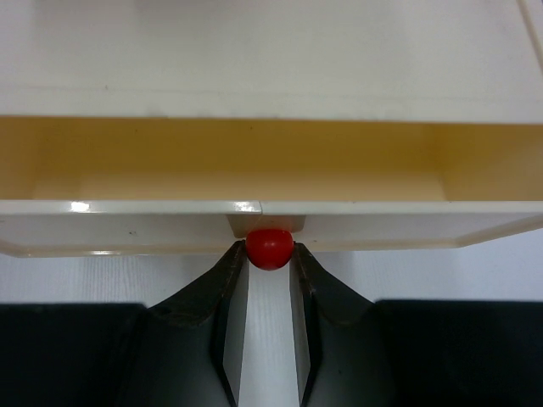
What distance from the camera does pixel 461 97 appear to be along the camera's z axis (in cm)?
12.1

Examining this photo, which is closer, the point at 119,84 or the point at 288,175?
the point at 119,84

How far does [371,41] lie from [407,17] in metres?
0.022

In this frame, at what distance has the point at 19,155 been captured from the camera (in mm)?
153

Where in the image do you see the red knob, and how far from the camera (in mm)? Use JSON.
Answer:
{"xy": [270, 247], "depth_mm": 125}

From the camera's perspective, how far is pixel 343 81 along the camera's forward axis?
4.54 inches

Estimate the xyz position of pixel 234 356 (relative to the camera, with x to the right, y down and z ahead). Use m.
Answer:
(-0.011, 0.051, 0.109)

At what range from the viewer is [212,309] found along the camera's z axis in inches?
2.92

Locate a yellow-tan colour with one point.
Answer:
(254, 157)

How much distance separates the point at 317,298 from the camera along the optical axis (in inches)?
3.26

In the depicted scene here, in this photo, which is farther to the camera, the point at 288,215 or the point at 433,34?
the point at 433,34

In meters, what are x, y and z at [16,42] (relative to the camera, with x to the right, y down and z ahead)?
(-0.079, -0.050, 0.103)

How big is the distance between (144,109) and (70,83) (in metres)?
0.025

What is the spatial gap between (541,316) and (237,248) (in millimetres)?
107

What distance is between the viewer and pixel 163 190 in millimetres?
165

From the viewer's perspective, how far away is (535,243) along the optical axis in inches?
14.67

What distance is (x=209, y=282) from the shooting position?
0.311 feet

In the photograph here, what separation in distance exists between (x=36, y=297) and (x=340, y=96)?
0.311 m

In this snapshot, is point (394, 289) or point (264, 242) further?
point (394, 289)
